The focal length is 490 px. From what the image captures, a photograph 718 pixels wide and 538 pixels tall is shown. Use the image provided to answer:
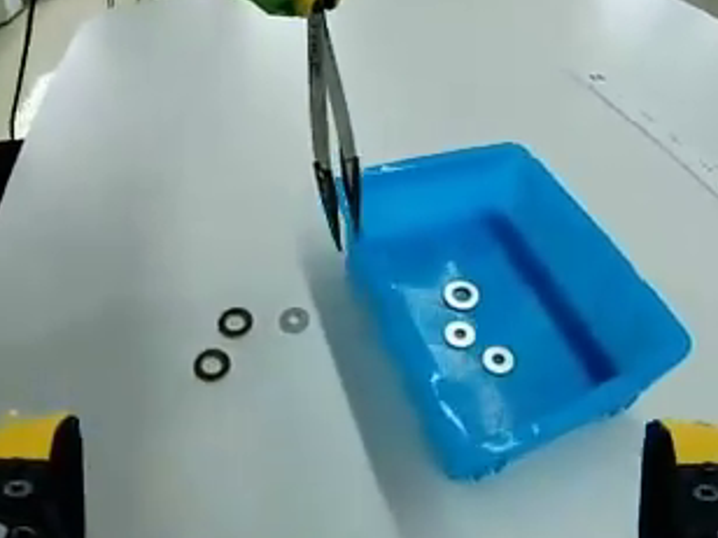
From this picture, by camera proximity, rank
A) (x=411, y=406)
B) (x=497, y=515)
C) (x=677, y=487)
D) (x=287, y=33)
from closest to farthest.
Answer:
(x=677, y=487), (x=497, y=515), (x=411, y=406), (x=287, y=33)

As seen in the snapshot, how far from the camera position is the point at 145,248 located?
0.972ft

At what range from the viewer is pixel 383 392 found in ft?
0.767

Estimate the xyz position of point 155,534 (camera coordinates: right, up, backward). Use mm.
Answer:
(-88, -119, -180)

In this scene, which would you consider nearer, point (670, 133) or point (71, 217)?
point (71, 217)

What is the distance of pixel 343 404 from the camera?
9.02 inches

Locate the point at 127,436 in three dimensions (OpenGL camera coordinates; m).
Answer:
(-0.111, -0.084, -0.211)

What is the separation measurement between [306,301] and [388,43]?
1.204 ft

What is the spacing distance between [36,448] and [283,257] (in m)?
0.214

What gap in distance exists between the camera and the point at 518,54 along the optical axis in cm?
50.2

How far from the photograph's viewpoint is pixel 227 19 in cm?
57.7

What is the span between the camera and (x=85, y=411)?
218 millimetres

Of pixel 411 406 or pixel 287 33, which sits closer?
pixel 411 406

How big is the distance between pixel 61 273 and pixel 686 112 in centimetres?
59.3

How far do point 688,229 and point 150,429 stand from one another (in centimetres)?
37.1

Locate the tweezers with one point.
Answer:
[327,138]

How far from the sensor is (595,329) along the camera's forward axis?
0.243 meters

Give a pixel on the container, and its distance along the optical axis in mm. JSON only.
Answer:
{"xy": [646, 324], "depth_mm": 206}

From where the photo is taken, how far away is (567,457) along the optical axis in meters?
0.206
